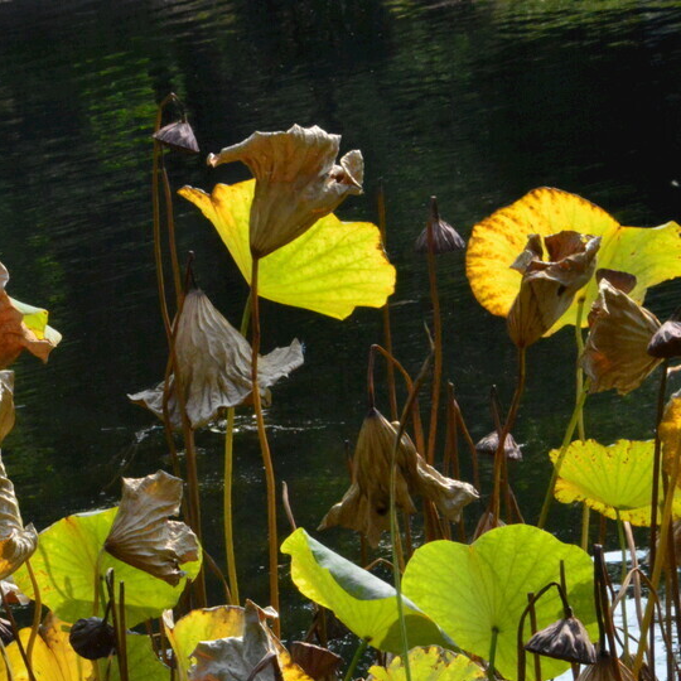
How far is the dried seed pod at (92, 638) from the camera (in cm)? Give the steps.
Endpoints: (68, 638), (117, 638)
Physical size ≈ 4.7 cm
Size in the image = 117 − 68 = 49 px
Focal length ≈ 5870 px
Distance from the camera = focal length × physical size ÷ size in the image = 5870 × 4.7 ÷ 49 = 563.0 cm
